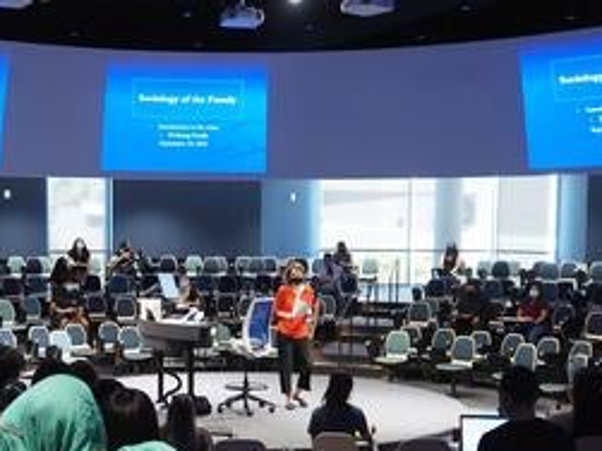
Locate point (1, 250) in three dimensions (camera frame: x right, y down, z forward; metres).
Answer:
(-6.33, 0.52, 21.39)

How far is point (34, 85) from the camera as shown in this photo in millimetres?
18155

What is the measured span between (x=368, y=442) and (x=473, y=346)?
6.22 meters

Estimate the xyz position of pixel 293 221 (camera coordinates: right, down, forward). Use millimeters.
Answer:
(-176, -62, 22645)

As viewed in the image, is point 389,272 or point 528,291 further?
point 389,272

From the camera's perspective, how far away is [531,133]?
18.0 meters

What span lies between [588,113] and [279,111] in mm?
5255

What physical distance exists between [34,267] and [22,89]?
336cm

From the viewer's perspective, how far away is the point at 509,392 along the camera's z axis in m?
5.35

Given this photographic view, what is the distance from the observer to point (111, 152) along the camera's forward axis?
18688 millimetres

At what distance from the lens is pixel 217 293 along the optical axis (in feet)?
57.2

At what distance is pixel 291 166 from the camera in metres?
19.0

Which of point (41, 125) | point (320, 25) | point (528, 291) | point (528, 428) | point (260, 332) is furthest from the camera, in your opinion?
point (320, 25)

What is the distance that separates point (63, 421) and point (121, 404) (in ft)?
4.24

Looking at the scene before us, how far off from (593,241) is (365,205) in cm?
481

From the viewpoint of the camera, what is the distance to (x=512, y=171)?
59.5 ft

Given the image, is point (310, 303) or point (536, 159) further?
point (536, 159)

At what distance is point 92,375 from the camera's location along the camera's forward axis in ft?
19.1

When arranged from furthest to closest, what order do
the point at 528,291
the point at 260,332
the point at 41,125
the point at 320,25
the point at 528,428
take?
the point at 320,25 > the point at 41,125 > the point at 528,291 > the point at 260,332 > the point at 528,428

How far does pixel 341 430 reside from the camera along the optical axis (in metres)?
7.37

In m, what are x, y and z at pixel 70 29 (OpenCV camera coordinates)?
(-4.85, -4.10, 21.83)

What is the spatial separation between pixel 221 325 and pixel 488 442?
27.9 ft

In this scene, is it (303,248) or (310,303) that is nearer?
(310,303)
